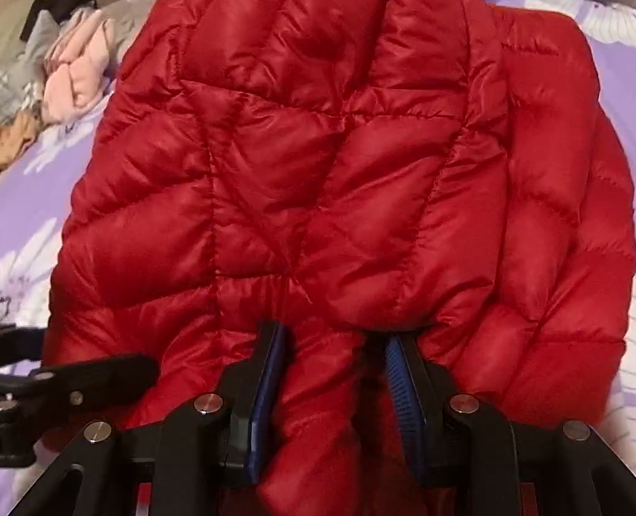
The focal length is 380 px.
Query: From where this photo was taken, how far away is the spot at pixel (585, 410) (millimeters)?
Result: The camera is 82mm from the spot at pixel (585, 410).
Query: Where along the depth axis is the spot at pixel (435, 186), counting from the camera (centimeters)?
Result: 9.8cm or so.
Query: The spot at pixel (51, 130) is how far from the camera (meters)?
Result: The camera is 0.650m from the spot at pixel (51, 130).
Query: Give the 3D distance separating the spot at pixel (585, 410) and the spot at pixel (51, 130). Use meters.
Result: About 0.925m, straight-line.
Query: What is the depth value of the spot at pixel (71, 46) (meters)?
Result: Close to 0.586m.
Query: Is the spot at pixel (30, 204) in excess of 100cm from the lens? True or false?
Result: false
